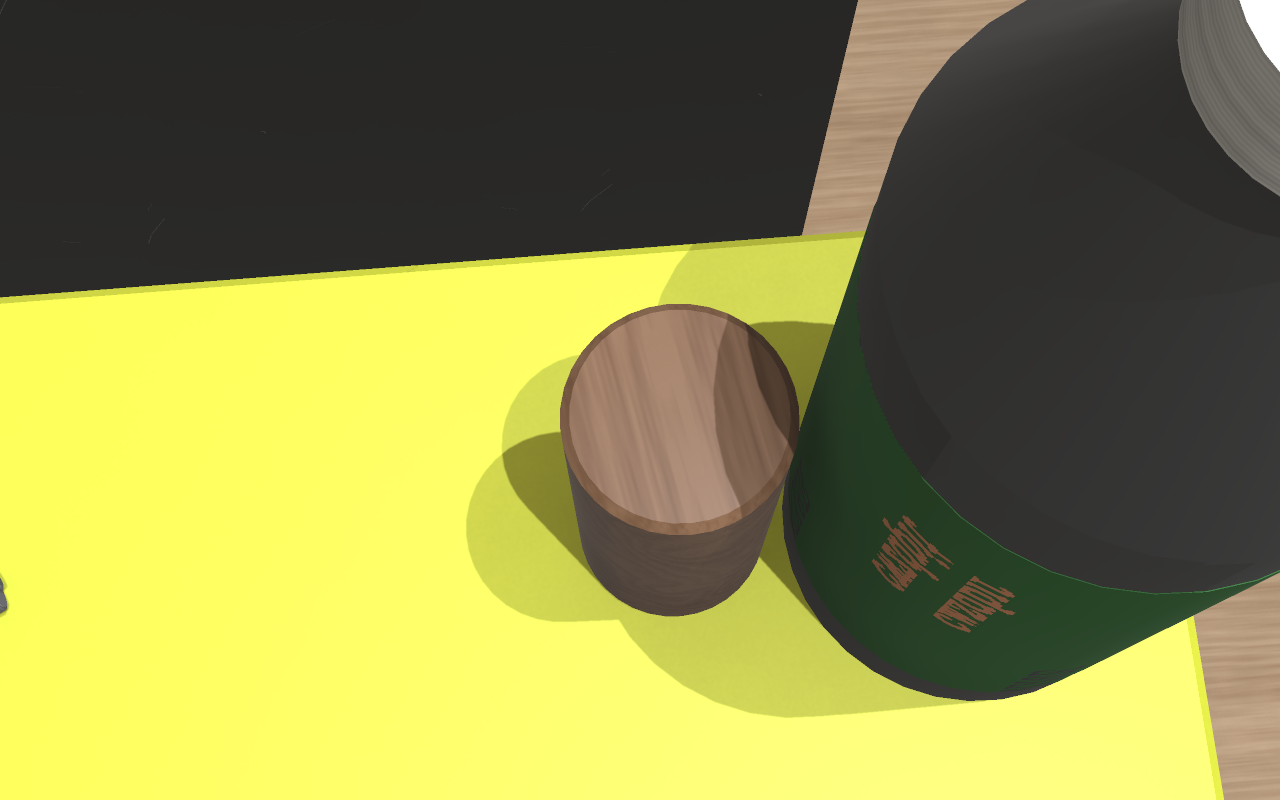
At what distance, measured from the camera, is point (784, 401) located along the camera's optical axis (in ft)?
0.781

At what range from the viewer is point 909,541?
0.218 meters

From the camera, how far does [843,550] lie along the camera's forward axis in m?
0.254

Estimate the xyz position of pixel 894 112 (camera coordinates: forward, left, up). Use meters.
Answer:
(1.275, -0.185, 0.209)

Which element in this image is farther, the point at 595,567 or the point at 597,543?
the point at 595,567

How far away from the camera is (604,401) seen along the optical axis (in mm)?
238

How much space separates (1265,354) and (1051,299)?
19 millimetres

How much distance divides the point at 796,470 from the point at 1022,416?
113 millimetres

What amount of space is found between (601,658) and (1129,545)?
0.145 metres

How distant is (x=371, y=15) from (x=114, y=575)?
1.303ft

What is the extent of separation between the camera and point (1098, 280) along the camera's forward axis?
0.511 feet

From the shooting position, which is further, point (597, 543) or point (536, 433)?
point (536, 433)

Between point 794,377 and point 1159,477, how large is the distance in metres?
0.154

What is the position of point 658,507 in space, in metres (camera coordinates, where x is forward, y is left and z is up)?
(0.234, -0.002, -0.014)

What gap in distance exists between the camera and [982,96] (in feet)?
0.568

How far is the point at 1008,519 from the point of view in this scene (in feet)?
0.602

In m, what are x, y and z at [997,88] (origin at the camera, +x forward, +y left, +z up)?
(0.171, -0.035, 0.030)

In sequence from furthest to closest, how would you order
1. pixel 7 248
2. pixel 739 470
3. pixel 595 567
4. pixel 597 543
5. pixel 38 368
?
pixel 7 248
pixel 38 368
pixel 595 567
pixel 597 543
pixel 739 470

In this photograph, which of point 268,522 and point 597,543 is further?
point 268,522

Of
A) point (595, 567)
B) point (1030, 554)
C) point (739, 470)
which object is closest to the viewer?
point (1030, 554)

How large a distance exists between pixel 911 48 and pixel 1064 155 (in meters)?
1.167

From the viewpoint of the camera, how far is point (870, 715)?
0.301 metres

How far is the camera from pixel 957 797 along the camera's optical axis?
29.8 centimetres
